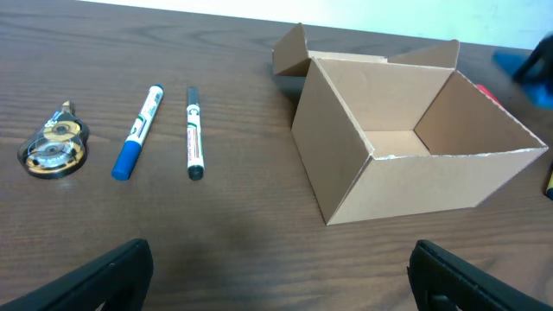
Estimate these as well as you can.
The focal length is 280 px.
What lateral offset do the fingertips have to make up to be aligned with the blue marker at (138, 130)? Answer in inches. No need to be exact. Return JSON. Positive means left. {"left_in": 6}
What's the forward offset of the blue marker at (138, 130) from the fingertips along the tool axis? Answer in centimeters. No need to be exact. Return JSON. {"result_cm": 19}
